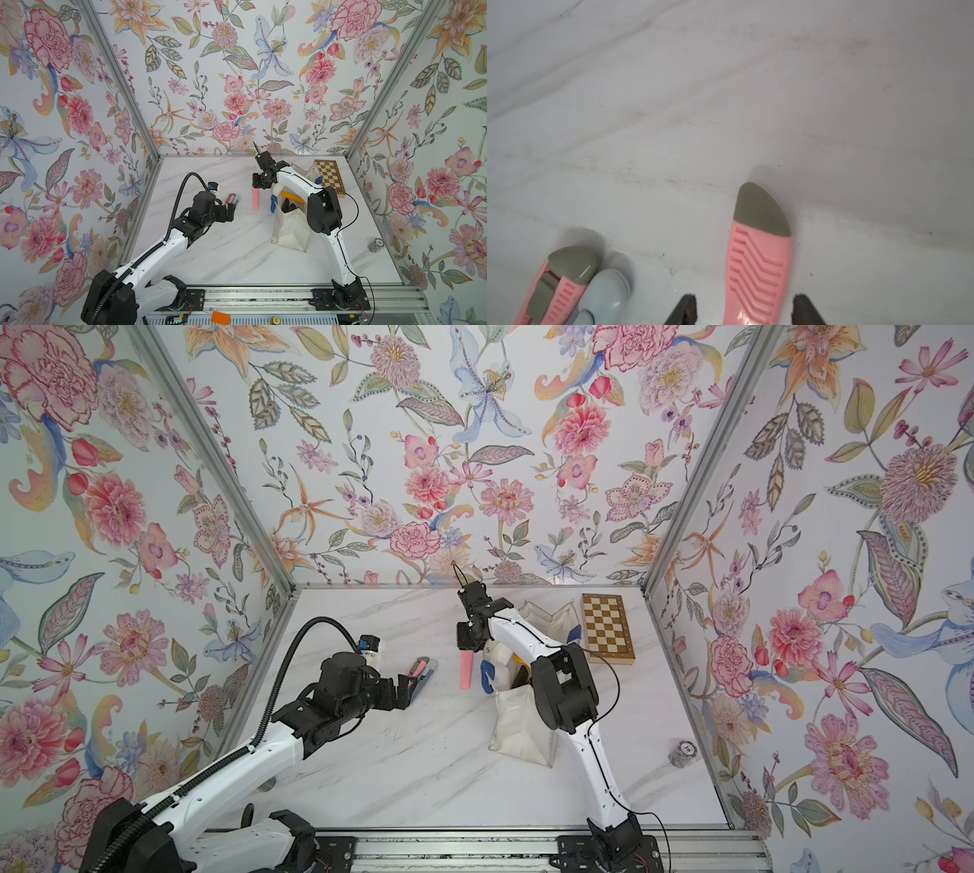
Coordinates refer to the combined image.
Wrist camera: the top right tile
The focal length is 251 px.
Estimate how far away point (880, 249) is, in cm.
13.2
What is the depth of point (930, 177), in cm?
12.6
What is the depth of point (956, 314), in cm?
12.4
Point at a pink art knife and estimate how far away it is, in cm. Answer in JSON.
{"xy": [755, 284], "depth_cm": 13.4}
